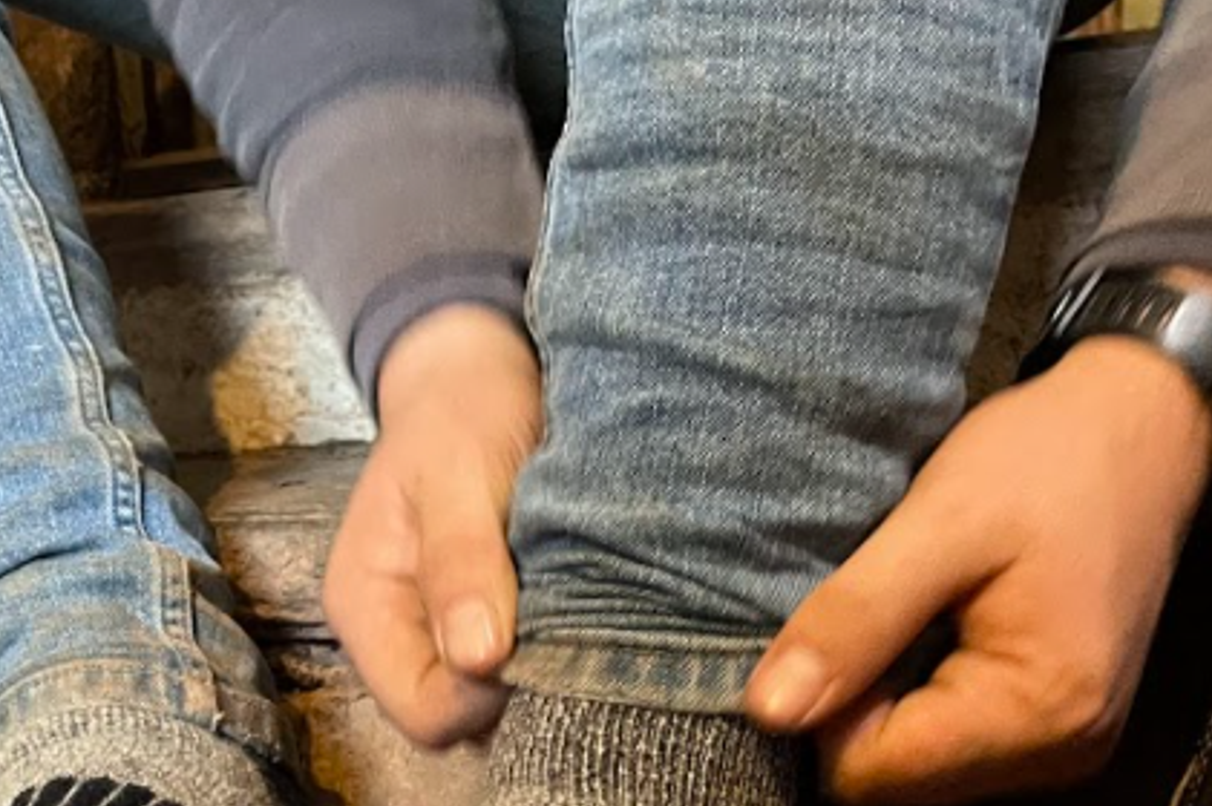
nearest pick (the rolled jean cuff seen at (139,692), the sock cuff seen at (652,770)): The sock cuff.
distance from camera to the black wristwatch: 26 inches.
